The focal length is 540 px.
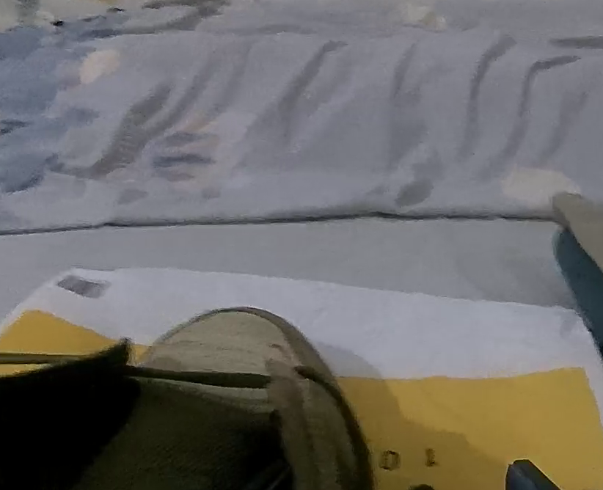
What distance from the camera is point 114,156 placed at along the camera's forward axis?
27.18 inches

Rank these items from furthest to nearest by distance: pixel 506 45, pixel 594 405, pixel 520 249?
pixel 506 45 > pixel 520 249 > pixel 594 405

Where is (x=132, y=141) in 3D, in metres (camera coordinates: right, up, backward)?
(-0.230, 0.145, -0.714)

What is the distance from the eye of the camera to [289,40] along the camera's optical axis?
85.0cm

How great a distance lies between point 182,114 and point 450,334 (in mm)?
574

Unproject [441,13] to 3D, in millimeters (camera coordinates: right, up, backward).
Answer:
(259, 478, -1022)

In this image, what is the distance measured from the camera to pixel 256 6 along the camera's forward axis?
1090 millimetres

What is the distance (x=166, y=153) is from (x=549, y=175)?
496mm

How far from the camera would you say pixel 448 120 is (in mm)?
731

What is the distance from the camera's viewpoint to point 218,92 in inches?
30.69

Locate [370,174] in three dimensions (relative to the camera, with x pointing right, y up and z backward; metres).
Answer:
(0.082, 0.085, -0.660)

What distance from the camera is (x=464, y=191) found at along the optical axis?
2.066 feet

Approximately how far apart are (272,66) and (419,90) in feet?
0.721

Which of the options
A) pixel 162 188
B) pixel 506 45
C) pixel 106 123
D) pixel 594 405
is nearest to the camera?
pixel 594 405

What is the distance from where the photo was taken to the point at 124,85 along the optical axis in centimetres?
77.9

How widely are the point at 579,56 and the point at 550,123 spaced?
183mm

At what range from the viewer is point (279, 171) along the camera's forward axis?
689mm

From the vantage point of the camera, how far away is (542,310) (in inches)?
12.29

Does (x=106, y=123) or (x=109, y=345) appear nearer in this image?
(x=109, y=345)

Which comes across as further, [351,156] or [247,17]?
[247,17]

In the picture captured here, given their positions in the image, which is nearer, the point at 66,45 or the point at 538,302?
the point at 538,302

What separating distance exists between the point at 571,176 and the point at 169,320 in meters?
0.549

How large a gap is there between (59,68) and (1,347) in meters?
0.712
